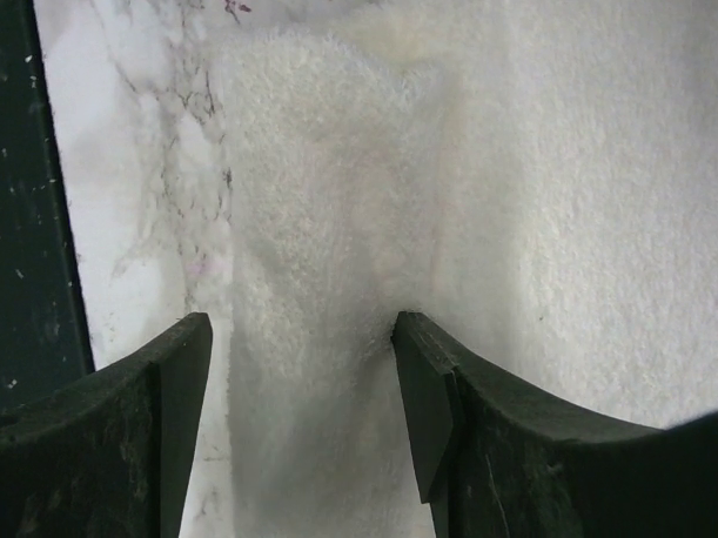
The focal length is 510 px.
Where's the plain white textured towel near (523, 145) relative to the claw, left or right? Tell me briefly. Right, I think.
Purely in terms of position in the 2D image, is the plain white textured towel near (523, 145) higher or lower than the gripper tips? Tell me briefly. In the 2D image, the plain white textured towel near (523, 145) appears higher than the gripper tips.
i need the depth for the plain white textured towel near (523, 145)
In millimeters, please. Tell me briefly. Roughly 144 millimetres.
